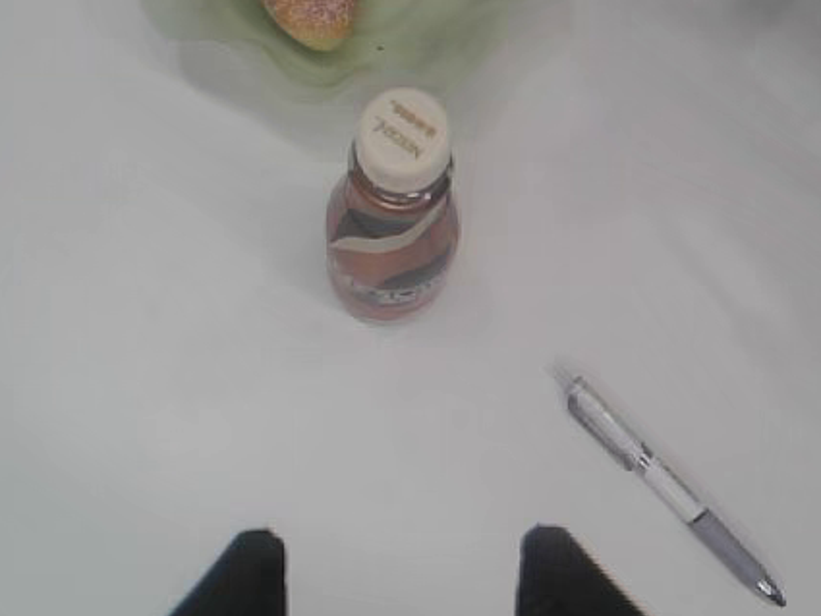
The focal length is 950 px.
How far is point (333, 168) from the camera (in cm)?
47.9
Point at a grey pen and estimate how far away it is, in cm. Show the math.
Position in the image: (588, 408)
Opposite edges: (556, 375), (780, 605)
Apparent size = √((780 − 556)² + (605 − 375)²) = 321 px
Actual size ≈ 14.5 cm
Distance = focal length × actual size ÷ apparent size = 950 × 14.5 ÷ 321 = 42.9 cm
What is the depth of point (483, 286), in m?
0.47
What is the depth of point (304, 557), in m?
0.44
